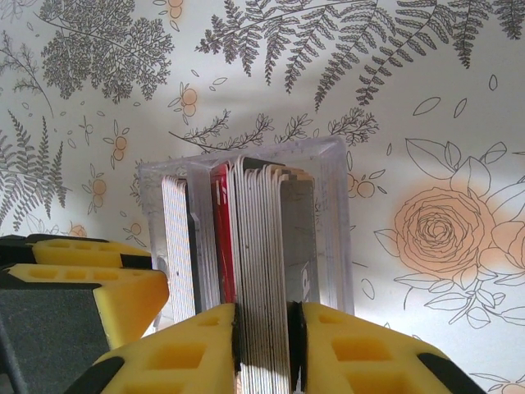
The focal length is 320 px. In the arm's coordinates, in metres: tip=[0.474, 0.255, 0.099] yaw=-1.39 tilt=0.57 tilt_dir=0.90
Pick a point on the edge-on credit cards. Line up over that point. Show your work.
Edge-on credit cards: at (258, 238)
Spot straight below the gripper: (268, 318)
Offset right in the image ≈ 0.000 m
Offset up in the image ≈ 0.024 m
Image right, in the arm's axes = (cos(yaw), sin(yaw)) = (cos(-1.39), sin(-1.39)) = (0.180, -0.984)
Image up, in the arm's axes = (-sin(yaw), cos(yaw)) = (0.984, 0.180)
Move = offset right · image right + offset up · image up = 0.000 · (0.180, -0.984) + 0.024 · (0.984, 0.180) = (0.024, 0.004) m
New position = tip + move = (0.474, 0.255) + (0.024, 0.004) = (0.498, 0.259) m
Distance to move = √(0.024² + 0.004²) = 0.024 m
Lined up already (within 0.02 m)? 0.024 ≥ 0.02, so no
